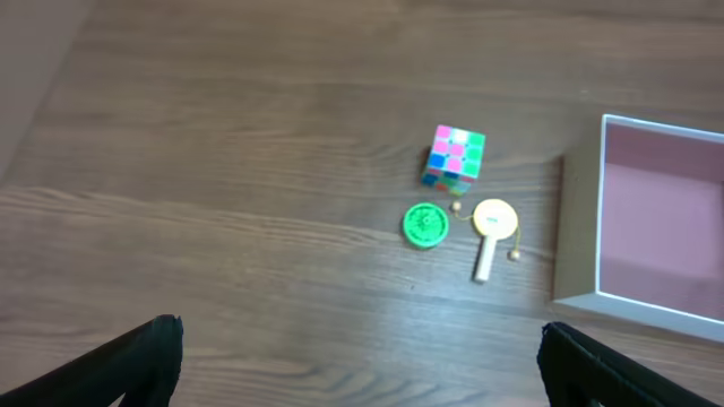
If the goal is to move the gripper away from the white handle, is the correct sideways direction left or right?
a) right
b) left
b
To move the multicoloured puzzle cube near <450, 173> onto the spot where the white handle near <487, 253> is, which way and how far in camera left/right, up/down and forward/back?
a) right by 44 millimetres; up by 91 millimetres; forward by 9 millimetres
b) left by 44 millimetres; up by 91 millimetres; forward by 9 millimetres
c) right by 44 millimetres; down by 91 millimetres; forward by 9 millimetres
d) left by 44 millimetres; down by 91 millimetres; forward by 9 millimetres
c
Assume the gripper stays where it is. Does the round green ridged disc need to move right to align with it?
a) No
b) Yes
a
Would advancing the gripper 200 millimetres along its pointing direction carry the fingertips beyond the point level with the round green ridged disc?
a) Yes
b) No
b
